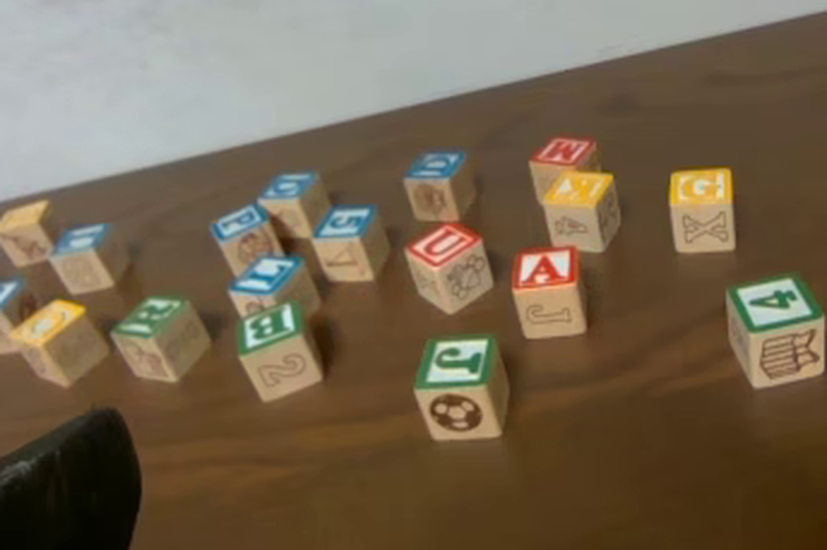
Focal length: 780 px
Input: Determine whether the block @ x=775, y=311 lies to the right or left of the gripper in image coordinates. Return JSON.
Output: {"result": "right"}
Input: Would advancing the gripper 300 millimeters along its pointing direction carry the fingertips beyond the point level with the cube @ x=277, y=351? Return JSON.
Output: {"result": true}
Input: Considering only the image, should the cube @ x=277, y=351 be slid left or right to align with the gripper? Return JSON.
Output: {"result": "right"}
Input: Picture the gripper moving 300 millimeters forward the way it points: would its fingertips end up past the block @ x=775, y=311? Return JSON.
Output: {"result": true}
